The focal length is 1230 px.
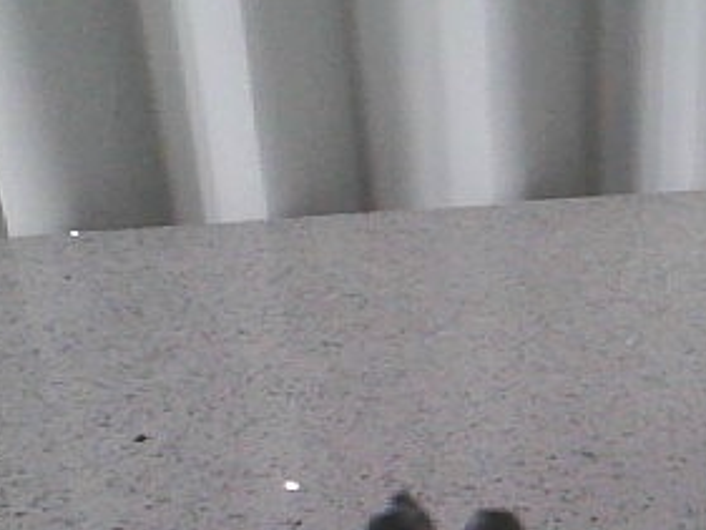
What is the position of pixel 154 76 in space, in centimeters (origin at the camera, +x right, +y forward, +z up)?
(-10.8, 68.2, 10.3)

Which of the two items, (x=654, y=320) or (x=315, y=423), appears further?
(x=654, y=320)

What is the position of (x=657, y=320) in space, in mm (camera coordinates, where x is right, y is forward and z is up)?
(137, 545, -25)

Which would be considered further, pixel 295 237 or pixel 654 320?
pixel 295 237

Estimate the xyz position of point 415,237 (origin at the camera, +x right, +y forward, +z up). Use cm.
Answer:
(3.3, 65.3, 1.5)

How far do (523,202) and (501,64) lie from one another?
0.257 feet

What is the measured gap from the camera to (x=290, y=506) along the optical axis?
45.2 centimetres

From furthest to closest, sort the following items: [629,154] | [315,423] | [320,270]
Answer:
[629,154] → [320,270] → [315,423]

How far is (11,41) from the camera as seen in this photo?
671mm

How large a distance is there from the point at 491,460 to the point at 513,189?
258mm

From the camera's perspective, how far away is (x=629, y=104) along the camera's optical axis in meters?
0.667

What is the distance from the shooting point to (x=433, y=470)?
1.514 ft

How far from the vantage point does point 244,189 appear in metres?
0.701

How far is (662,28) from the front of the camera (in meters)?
0.640

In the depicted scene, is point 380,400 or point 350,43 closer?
point 380,400

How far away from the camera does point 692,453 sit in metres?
0.453

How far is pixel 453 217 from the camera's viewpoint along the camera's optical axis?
672mm

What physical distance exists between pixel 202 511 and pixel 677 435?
0.181 meters

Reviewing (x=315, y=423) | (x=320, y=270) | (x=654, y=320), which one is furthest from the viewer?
(x=320, y=270)

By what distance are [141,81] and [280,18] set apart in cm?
8.7

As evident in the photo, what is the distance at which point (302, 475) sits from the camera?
467mm

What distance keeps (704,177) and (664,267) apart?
0.107 meters

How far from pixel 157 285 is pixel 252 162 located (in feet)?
0.334
